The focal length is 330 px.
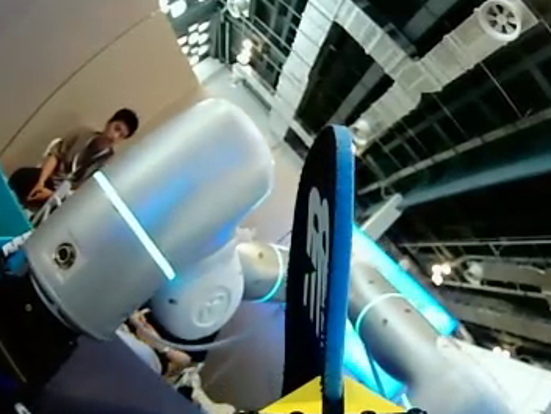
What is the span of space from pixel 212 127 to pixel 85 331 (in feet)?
0.517

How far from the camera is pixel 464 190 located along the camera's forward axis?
17.713 feet

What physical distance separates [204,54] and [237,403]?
27.007 ft

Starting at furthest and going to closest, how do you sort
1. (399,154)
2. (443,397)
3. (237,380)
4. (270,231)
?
(399,154), (270,231), (237,380), (443,397)

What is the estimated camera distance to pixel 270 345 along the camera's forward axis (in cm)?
192.5

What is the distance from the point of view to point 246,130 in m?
0.230

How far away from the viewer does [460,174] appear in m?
5.462

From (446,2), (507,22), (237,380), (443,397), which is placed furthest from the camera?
(446,2)

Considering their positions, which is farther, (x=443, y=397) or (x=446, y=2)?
(x=446, y=2)

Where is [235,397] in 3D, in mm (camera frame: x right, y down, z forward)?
(-286, 1133, 1772)

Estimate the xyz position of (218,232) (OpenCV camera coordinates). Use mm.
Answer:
(-40, 17, 231)

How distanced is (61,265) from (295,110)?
7.925 m

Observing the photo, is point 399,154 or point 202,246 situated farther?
point 399,154

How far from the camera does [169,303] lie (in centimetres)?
27.7

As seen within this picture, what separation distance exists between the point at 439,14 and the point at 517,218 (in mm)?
3827

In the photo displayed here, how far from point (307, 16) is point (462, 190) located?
4.271 m

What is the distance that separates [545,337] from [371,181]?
5591mm

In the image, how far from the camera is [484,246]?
5.891 metres

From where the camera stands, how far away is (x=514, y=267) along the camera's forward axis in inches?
209.82

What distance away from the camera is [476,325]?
21.806 ft

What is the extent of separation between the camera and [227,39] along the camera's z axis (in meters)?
7.784

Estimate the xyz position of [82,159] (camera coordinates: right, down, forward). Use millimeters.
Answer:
(-1316, -356, 1955)
